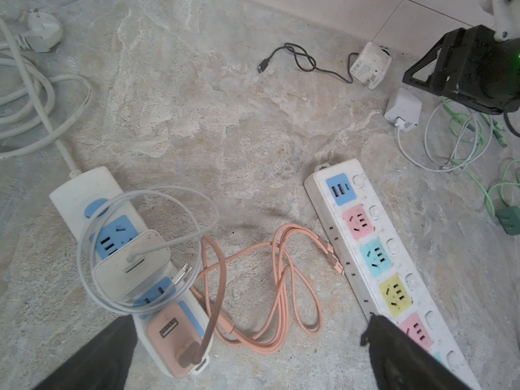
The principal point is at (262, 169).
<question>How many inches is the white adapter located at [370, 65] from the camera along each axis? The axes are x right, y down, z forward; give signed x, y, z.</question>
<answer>(8.0, -7.5, 16.6)</answer>
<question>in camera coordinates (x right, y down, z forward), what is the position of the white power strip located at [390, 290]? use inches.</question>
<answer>(6.3, 4.5, 11.2)</answer>
